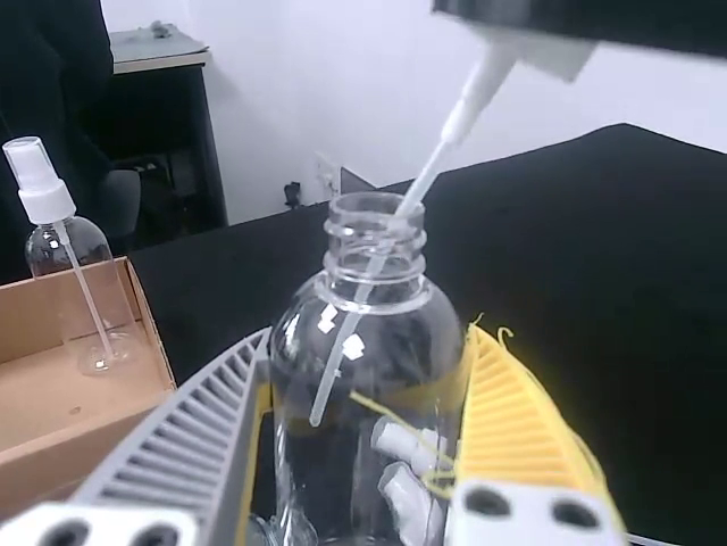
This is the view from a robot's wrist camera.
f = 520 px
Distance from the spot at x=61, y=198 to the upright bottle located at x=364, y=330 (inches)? 9 inches.
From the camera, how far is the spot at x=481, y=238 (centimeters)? 48 centimeters.
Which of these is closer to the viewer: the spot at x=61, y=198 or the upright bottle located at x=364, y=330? The upright bottle located at x=364, y=330.
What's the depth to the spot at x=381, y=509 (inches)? 4 inches.
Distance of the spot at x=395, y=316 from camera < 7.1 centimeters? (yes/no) No.
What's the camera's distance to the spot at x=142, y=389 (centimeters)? 32 centimeters.
